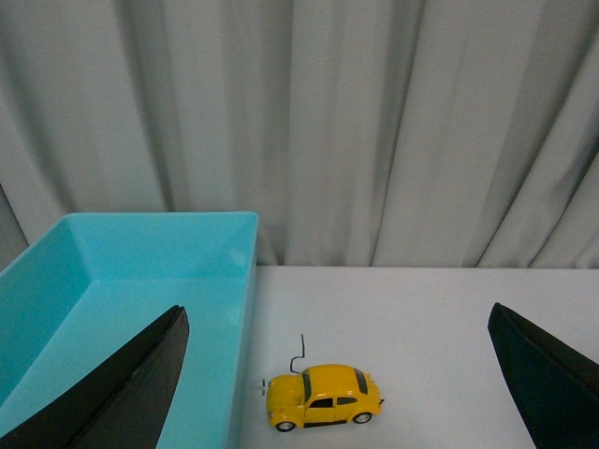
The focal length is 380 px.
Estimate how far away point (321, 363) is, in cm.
40.7
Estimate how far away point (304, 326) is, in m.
0.450
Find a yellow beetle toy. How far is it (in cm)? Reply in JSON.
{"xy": [324, 397], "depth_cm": 32.3}
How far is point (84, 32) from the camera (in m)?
0.362
